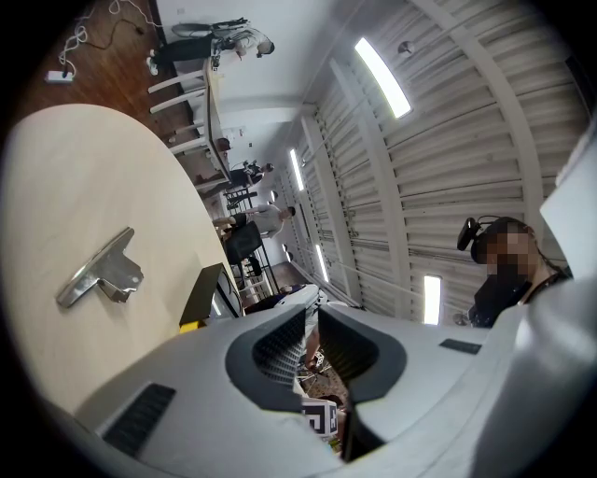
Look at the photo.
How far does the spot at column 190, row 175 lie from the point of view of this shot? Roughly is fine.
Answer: 2.1 meters
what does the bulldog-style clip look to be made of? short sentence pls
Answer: It looks like it's made of shiny metal.
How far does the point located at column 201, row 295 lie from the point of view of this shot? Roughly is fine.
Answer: 0.3 meters
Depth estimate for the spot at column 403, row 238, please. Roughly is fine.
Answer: 1.9 meters
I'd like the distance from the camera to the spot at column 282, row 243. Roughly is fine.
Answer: 4.0 meters
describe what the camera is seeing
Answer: A fisheye view, turned sideways, past a grey and black gripper, showing a light tabletop with a metal clip on it in a large room with people, tables and ceiling lights.
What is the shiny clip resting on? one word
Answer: Table
